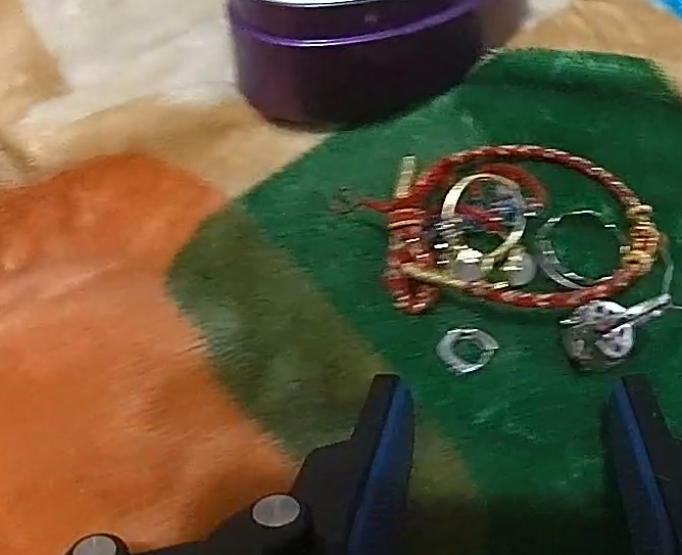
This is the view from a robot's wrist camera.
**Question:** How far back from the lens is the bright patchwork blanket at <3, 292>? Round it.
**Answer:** It's 12 centimetres away.

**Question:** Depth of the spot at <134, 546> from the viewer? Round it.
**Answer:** It's roughly 9 centimetres from the lens.

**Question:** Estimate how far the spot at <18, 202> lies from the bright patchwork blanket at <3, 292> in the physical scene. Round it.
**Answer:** It's about 4 centimetres.

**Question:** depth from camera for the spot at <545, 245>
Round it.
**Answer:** I'd estimate 14 centimetres.

